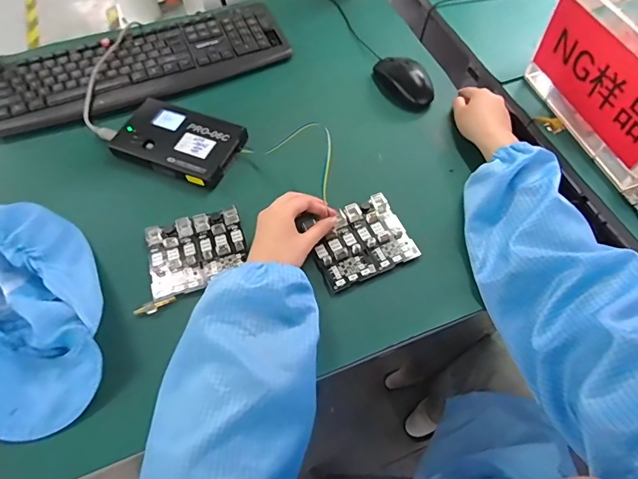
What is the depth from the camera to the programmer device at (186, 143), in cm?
56.6
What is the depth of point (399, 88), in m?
0.611
